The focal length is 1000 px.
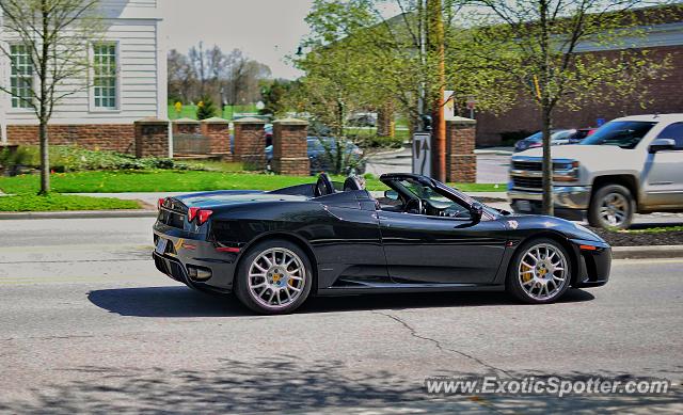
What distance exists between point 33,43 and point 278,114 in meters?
13.0

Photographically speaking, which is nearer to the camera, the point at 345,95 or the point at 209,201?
the point at 209,201

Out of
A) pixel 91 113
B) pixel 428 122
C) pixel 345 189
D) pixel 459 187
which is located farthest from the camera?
pixel 91 113

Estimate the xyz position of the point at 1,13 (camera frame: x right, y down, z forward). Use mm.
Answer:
(-9784, -5591, 28875)

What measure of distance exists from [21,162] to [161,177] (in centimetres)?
438

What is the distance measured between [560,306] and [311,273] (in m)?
2.65

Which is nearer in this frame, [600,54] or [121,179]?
[121,179]

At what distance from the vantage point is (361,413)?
20.3ft

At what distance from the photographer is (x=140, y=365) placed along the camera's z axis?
724 cm

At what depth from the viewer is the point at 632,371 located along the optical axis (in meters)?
7.42

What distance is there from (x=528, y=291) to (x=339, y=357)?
301 cm

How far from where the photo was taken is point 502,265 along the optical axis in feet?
32.3

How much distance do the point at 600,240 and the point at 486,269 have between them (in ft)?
4.58

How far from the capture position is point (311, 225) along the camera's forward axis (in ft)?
29.9

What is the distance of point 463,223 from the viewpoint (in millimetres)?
9758

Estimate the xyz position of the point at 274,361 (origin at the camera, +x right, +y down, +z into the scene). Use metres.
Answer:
(-0.50, 1.14, 7.47)

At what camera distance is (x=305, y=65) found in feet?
95.5

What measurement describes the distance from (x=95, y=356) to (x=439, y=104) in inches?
507

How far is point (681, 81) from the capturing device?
47.8 meters

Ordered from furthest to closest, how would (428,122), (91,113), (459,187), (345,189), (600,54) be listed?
(600,54)
(91,113)
(459,187)
(428,122)
(345,189)

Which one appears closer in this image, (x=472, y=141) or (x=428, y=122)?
(x=428, y=122)

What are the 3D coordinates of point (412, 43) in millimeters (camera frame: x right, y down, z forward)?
(1465, -3392, 20703)

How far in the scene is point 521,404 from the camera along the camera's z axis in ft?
21.2
